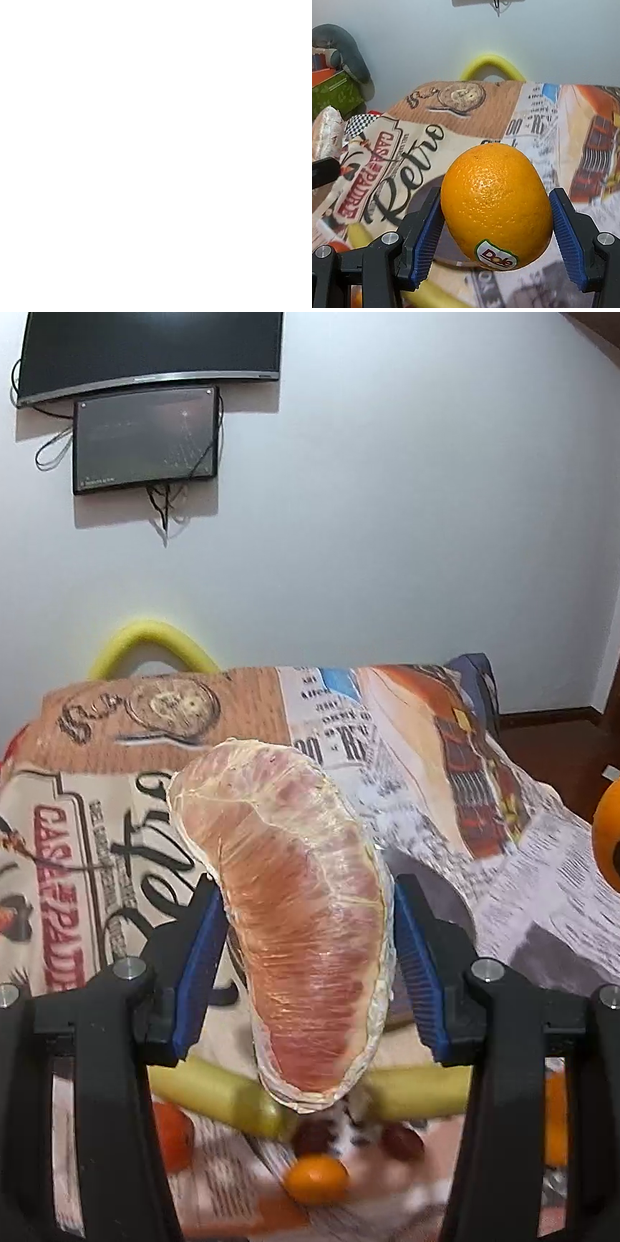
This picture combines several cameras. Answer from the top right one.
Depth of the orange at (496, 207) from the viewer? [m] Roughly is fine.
0.09 m
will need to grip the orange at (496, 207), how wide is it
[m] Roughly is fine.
0.05 m
